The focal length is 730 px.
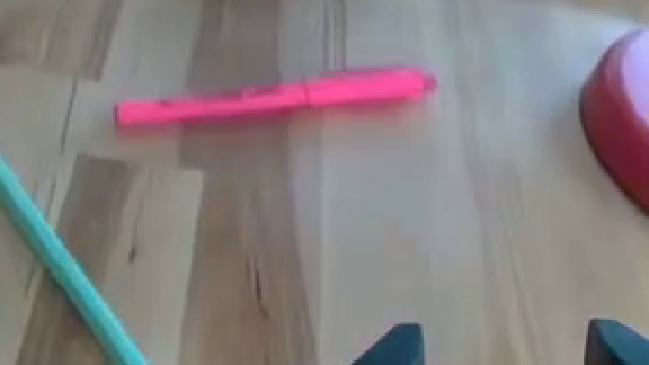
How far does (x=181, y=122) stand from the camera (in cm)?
29.9

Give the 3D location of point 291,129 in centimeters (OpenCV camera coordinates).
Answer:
(-1.2, -2.1, 30.9)

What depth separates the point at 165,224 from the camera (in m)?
0.265

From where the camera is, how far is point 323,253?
26.9 centimetres

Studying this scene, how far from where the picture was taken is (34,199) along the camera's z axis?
26.2cm

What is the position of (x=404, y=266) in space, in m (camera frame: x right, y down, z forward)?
(0.030, 0.032, 0.271)

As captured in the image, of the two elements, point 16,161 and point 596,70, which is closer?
point 16,161

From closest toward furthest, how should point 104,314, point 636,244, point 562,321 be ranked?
point 104,314, point 562,321, point 636,244

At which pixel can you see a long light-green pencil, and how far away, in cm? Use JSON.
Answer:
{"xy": [64, 264], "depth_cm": 24.4}

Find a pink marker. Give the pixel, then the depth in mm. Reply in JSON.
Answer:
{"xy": [276, 95], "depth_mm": 308}

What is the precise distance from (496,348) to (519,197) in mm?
79

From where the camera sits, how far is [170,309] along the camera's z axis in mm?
243

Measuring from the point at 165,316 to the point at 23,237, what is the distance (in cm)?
5.3

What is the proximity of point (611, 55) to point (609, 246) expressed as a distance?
0.109 m

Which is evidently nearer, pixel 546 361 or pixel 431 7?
pixel 546 361

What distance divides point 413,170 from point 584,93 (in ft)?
0.377

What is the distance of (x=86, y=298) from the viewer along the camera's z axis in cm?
23.8

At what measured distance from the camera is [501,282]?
27.4cm

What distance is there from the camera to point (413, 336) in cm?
9.8
